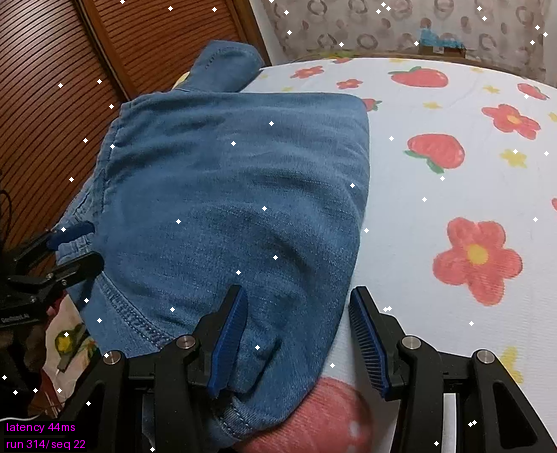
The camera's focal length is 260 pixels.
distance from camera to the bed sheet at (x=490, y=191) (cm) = 13.5
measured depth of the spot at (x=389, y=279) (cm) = 12.3
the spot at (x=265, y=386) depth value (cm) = 9.7
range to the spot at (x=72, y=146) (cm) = 56.7
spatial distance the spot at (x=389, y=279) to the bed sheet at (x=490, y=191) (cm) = 9.8
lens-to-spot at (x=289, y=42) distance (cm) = 185.1
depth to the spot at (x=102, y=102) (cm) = 61.2
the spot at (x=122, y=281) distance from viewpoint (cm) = 13.9
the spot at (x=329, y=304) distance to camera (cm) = 11.0
